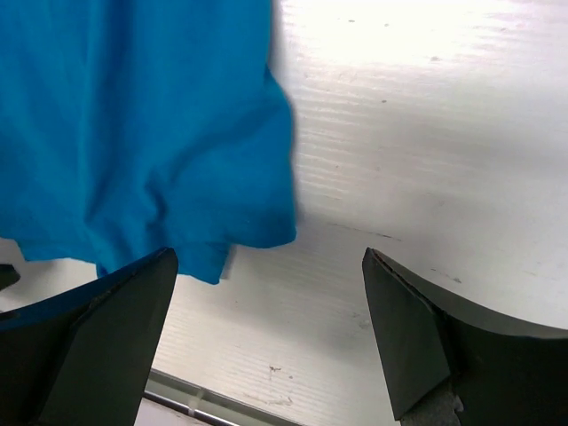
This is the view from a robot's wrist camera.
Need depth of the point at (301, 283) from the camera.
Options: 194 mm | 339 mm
194 mm
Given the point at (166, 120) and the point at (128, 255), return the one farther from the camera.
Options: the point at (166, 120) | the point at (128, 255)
the point at (128, 255)
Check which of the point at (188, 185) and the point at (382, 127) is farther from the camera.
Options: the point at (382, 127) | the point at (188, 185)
the point at (188, 185)
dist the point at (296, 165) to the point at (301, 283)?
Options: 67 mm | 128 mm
67 mm
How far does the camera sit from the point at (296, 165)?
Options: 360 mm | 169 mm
169 mm
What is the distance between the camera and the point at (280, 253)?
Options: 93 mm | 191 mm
191 mm
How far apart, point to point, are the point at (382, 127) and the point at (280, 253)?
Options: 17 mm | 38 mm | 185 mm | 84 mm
84 mm
